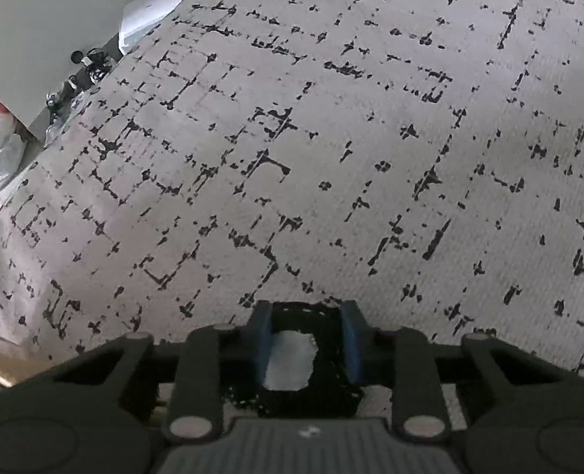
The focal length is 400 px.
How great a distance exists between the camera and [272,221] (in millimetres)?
186

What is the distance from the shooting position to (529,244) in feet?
0.478

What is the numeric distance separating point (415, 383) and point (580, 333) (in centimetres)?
10.4

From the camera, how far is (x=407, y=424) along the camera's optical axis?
61mm

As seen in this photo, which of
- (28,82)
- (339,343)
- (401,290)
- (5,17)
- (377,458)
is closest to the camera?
(377,458)

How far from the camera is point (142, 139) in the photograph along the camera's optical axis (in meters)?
0.231

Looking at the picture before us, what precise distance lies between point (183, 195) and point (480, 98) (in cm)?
16.2

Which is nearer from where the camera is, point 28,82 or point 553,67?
point 553,67

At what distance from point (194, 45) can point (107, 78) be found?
77mm

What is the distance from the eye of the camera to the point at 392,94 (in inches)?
7.43

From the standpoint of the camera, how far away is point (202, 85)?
23.1 centimetres

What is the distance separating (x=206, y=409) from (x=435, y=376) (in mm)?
46

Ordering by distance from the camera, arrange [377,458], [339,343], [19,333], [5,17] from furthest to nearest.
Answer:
[5,17] > [19,333] > [339,343] > [377,458]

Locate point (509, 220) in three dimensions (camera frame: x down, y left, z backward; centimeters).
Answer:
(-0.6, -9.2, -15.2)

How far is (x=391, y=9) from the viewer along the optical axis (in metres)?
0.212

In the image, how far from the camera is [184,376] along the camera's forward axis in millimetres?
76

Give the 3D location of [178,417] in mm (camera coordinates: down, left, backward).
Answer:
(32, 20, -64)

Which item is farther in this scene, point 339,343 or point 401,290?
point 401,290

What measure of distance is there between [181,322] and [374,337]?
10.8 cm

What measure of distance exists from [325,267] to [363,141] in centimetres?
6.4

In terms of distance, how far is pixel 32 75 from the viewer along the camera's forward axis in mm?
914

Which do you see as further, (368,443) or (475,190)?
(475,190)

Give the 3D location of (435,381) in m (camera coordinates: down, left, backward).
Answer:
(0.030, -0.029, -0.074)
